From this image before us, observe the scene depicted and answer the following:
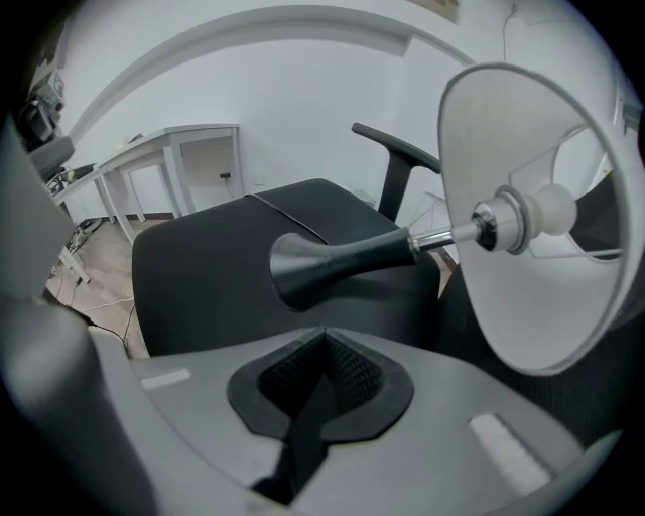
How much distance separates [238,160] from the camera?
2.788 feet

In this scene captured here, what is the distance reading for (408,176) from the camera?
0.315m

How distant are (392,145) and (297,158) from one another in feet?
2.558

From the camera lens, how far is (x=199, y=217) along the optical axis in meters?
0.248

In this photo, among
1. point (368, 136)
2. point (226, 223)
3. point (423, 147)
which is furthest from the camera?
point (423, 147)

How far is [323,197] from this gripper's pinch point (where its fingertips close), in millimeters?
332

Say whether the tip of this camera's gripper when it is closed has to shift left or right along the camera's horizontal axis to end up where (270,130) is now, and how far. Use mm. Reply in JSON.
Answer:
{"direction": "left", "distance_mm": 333}

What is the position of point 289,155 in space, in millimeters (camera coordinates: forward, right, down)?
(870, -231, -641)

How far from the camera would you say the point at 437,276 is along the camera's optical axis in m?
0.278

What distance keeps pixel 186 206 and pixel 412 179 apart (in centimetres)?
128.0

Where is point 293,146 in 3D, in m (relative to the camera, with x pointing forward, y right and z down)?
(0.834, -0.201, -0.683)

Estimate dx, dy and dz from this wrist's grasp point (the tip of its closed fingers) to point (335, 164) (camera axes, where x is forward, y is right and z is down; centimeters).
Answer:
(80.7, 6.9, -64.4)

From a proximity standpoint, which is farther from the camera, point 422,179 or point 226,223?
point 422,179

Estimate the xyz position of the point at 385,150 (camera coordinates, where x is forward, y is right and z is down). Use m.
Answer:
(0.837, 0.388, -0.675)

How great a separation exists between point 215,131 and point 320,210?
0.788 m

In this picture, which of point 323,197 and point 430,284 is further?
point 323,197

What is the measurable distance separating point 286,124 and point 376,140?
0.762 m

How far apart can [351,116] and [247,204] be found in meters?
0.881

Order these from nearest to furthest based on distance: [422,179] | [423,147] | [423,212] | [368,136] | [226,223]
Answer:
[226,223] < [368,136] < [423,147] < [422,179] < [423,212]

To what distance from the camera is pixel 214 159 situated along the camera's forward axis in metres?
0.826

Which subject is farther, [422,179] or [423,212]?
[423,212]

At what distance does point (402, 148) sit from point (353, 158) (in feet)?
2.369

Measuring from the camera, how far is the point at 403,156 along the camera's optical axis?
0.949 ft

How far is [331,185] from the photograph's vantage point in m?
0.425

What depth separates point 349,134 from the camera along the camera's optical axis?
0.786 m

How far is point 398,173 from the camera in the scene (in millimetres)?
318
